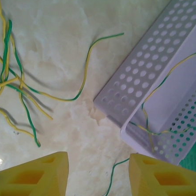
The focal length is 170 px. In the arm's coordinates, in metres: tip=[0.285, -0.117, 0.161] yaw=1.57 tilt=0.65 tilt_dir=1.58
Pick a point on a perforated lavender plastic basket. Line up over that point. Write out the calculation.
Perforated lavender plastic basket: at (144, 78)
Going straight down, the gripper lands at: (23, 84)
Error right in the picture ≈ 0.133 m
Error up in the picture ≈ -0.003 m
Picture right, in the arm's axes = (cos(yaw), sin(yaw)) = (cos(1.57), sin(1.57)) = (0.001, 1.000)
Picture up, in the arm's axes = (-sin(yaw), cos(yaw)) = (-1.000, 0.001)
Move = error right · picture right + error up · picture up = 0.133 · (0.001, 1.000) + (-0.003) · (-1.000, 0.001) = (0.003, 0.133) m
Goal = tip + move = (0.285, -0.117) + (0.003, 0.133) = (0.288, 0.016) m
Length of the move = √(0.003² + 0.133²) = 0.133 m
Lined up to begin with (within 0.02 m)? 0.133 ≥ 0.02, so no
